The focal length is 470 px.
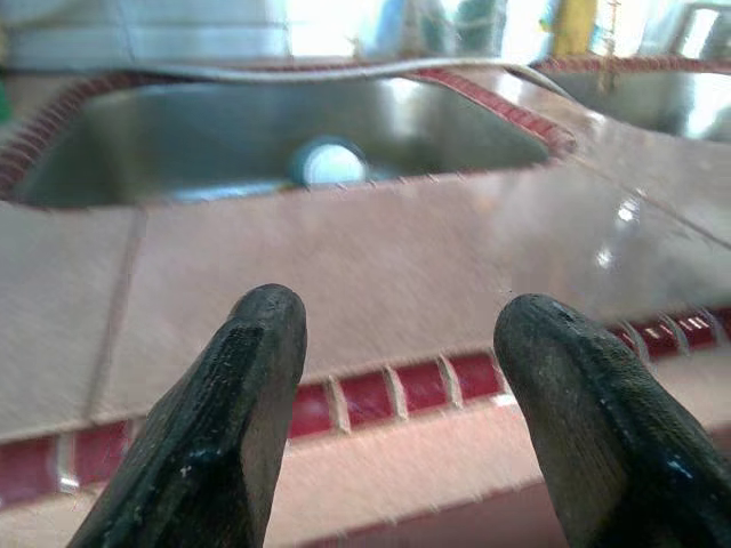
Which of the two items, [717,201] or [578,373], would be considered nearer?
[578,373]

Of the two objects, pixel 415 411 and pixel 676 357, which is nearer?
pixel 415 411

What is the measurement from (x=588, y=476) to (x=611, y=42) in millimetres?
743

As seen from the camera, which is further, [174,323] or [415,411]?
[174,323]

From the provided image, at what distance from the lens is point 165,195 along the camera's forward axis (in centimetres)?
52.6

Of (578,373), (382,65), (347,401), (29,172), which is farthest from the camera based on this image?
(382,65)

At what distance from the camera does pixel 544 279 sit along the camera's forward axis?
0.648ft

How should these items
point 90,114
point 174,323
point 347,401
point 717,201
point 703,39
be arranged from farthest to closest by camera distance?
point 703,39 → point 90,114 → point 717,201 → point 174,323 → point 347,401

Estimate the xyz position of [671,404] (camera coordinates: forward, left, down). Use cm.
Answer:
(6.3, -4.2, 1.8)

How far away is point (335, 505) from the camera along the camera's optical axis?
0.160 m

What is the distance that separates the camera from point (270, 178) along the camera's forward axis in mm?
569

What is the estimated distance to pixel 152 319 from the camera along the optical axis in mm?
171

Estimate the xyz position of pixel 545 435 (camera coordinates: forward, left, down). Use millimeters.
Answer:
(83, -33, 29)

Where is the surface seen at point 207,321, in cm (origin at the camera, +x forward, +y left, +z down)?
(17.1, 5.9, 1.8)

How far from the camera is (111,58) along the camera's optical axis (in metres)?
0.526

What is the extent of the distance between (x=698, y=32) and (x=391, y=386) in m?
0.800

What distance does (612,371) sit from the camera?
0.069 metres

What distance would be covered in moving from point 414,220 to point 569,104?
0.954 ft

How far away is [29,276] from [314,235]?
0.395 ft

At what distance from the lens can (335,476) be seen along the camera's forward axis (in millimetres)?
149

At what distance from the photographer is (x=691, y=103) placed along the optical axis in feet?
2.243

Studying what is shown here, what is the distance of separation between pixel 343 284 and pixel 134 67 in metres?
0.438
